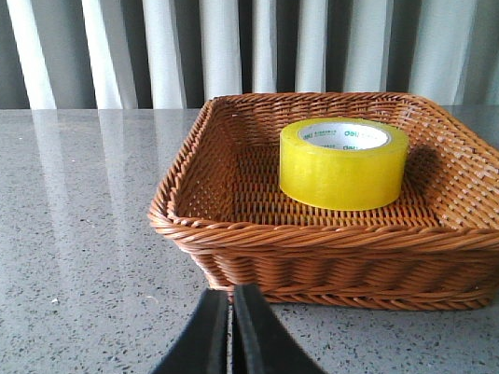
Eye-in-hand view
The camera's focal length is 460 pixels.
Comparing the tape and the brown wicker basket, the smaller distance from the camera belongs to the brown wicker basket.
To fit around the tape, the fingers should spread 10.9 cm.
